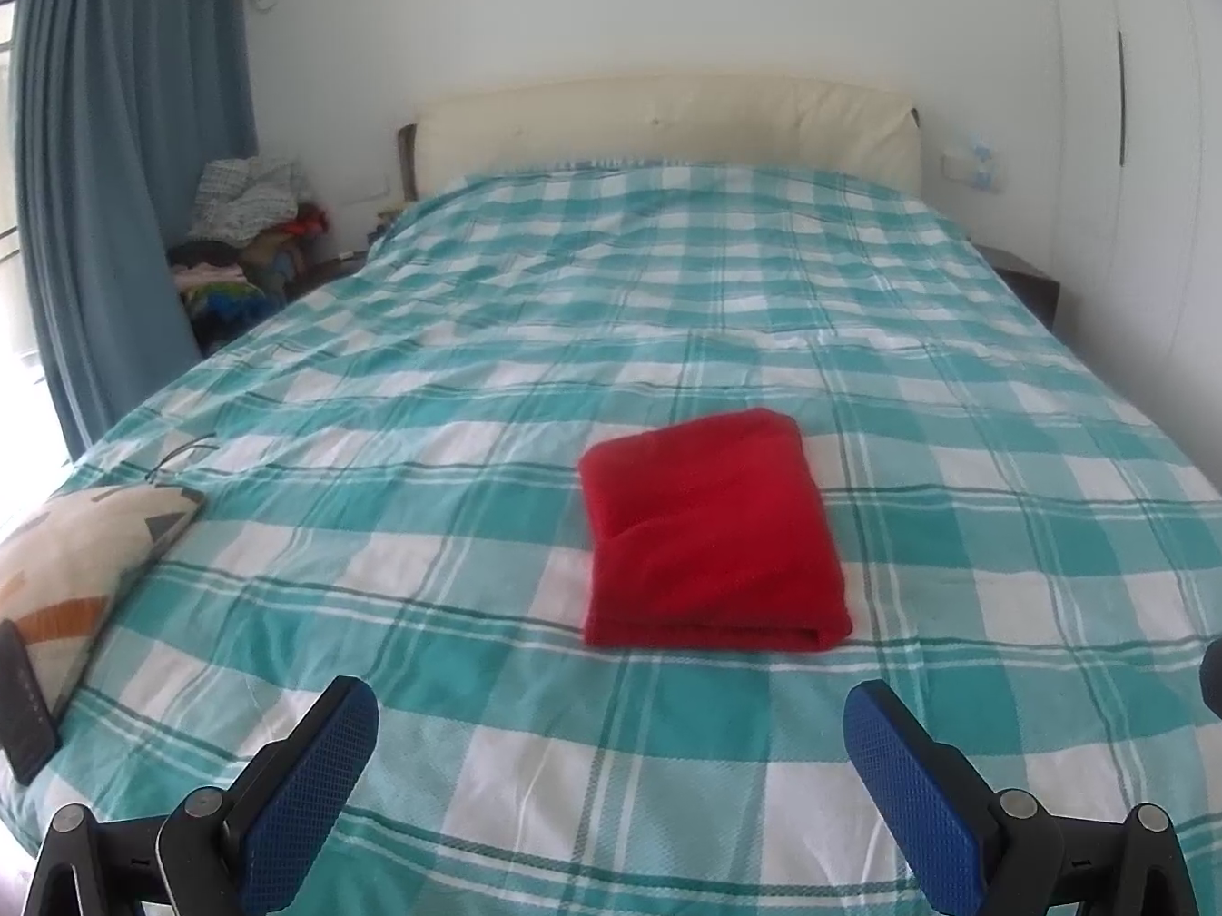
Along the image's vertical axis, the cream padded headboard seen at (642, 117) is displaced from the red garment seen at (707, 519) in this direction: up.
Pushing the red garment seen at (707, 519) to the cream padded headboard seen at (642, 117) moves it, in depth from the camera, farther
